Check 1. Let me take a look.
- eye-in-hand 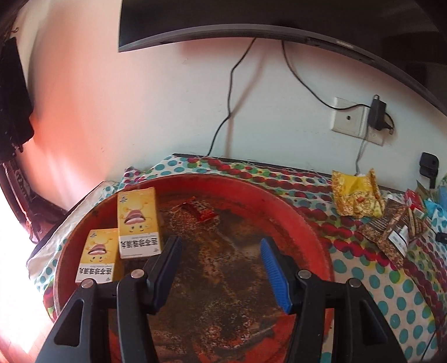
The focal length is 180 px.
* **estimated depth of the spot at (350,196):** 28.9 centimeters
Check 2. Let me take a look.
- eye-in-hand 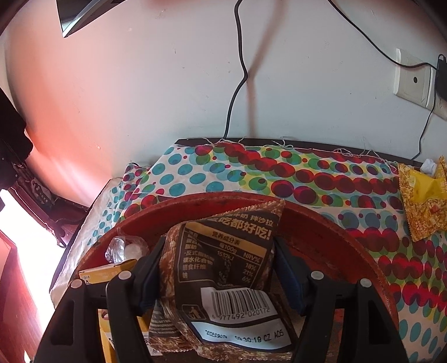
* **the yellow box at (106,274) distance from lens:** 10.2 centimeters
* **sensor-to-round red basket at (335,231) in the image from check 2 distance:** 12.9 centimeters
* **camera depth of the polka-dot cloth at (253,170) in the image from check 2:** 25.5 centimeters
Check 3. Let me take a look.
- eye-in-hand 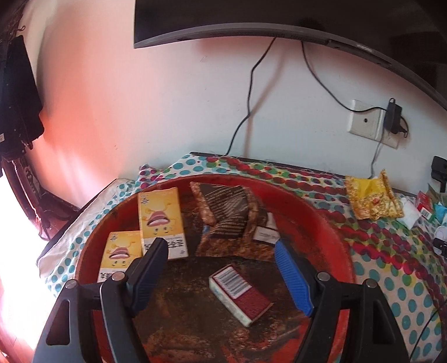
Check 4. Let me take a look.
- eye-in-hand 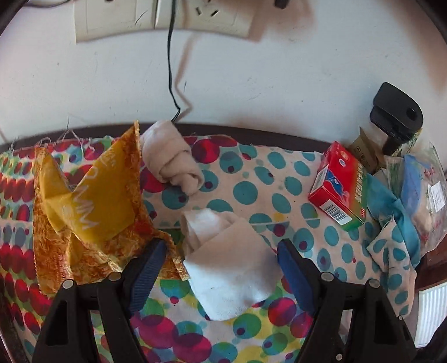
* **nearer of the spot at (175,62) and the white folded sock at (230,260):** The white folded sock at (230,260)
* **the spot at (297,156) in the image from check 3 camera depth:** 43.2 centimeters
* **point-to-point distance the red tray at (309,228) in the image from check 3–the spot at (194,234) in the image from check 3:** 17.1 centimeters
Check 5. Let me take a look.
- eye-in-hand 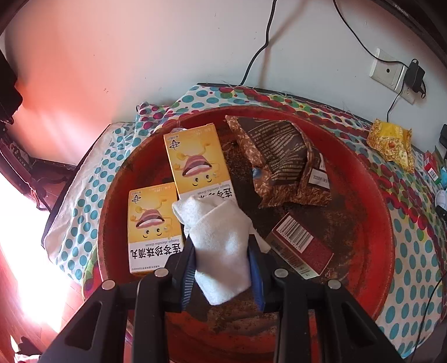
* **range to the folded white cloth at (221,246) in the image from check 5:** 10.3 centimeters
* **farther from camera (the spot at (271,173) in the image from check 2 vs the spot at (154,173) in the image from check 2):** The spot at (154,173) in the image from check 2
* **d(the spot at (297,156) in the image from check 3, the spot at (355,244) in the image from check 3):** 27.0 centimeters
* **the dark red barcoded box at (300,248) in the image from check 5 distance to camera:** 13.8 centimeters
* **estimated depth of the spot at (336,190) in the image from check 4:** 17.0 centimeters
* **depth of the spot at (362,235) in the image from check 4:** 18.2 centimeters
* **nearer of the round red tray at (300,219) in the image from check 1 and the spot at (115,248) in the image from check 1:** The spot at (115,248) in the image from check 1
